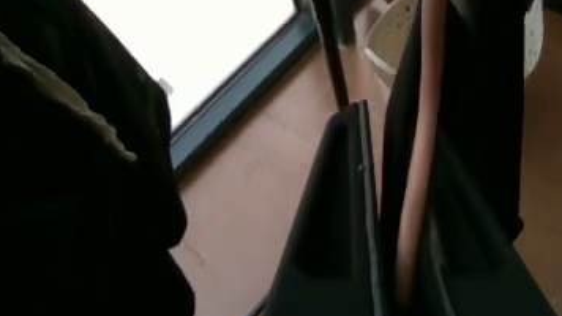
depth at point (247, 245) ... 1.37 m
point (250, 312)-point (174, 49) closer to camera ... point (250, 312)
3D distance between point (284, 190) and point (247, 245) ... 0.18 m
